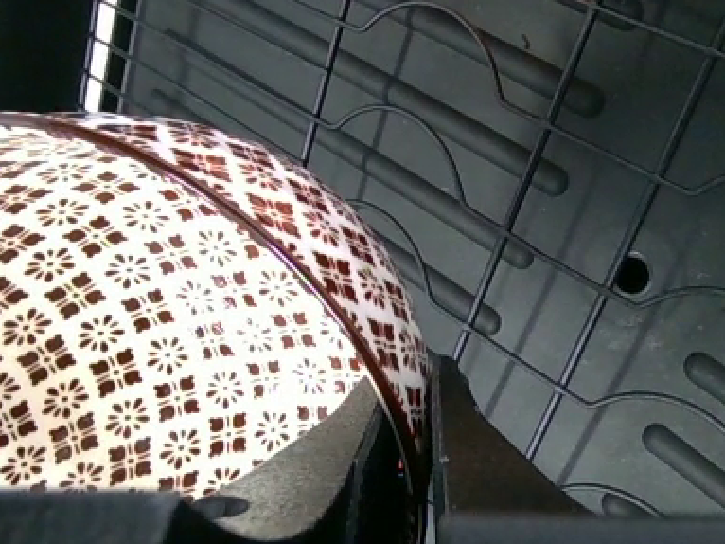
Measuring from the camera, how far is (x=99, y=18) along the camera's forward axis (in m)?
0.365

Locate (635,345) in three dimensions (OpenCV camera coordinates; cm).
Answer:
(9.2, 2.5, 24.2)

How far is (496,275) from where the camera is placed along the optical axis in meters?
0.274

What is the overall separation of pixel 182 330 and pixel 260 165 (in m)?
0.074

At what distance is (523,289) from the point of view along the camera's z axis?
26.7cm

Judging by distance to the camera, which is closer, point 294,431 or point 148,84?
point 294,431

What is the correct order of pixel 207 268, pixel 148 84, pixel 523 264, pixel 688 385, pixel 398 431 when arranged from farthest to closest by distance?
1. pixel 148 84
2. pixel 523 264
3. pixel 688 385
4. pixel 207 268
5. pixel 398 431

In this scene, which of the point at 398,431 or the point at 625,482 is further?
the point at 625,482

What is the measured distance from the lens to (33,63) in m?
0.346

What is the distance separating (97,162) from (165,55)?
0.781 ft

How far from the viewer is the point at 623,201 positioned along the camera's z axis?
0.781 ft

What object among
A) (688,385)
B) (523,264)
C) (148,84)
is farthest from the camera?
(148,84)

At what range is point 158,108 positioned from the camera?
379 mm

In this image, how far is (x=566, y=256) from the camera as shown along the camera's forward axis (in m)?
0.254

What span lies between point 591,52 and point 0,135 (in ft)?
0.589

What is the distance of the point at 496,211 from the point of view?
0.884 feet

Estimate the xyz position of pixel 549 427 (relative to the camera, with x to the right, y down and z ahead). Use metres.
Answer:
(0.069, 0.057, 0.267)

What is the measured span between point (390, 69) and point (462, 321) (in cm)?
10.2

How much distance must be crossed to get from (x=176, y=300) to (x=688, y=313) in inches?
6.14

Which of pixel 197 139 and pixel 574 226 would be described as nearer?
pixel 197 139

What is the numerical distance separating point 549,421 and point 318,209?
0.579 ft

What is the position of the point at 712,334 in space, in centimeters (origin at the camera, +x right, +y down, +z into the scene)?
(11.1, 2.0, 22.4)

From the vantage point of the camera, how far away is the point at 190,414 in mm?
185
